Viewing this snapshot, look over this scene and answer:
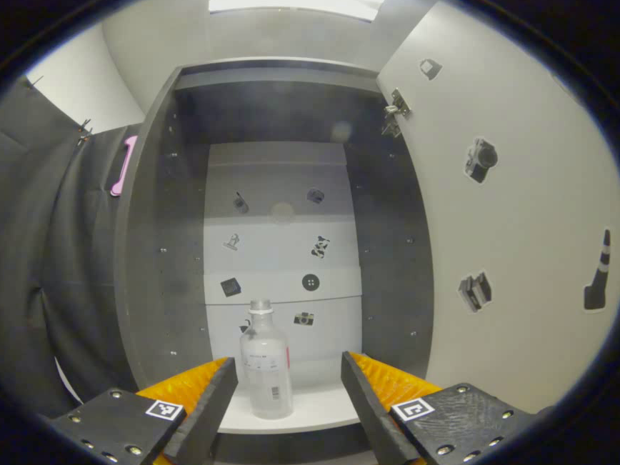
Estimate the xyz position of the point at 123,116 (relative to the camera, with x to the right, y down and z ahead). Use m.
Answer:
(-0.684, -0.523, 0.539)

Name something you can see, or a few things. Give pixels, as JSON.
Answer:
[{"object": "cabinet", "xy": [147, 269]}, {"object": "open door", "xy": [518, 219]}, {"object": "bottle", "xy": [266, 362]}, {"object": "shelf", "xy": [326, 412]}]

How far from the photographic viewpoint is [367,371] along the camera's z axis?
10.9 centimetres

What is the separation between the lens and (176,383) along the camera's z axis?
0.078 metres

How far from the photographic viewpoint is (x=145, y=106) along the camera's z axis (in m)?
0.583

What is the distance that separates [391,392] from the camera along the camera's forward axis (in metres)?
0.082

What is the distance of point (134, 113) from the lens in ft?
1.821

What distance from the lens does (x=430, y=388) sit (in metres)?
0.078

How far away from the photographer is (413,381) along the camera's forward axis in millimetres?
87

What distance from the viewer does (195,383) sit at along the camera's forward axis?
8.5 cm
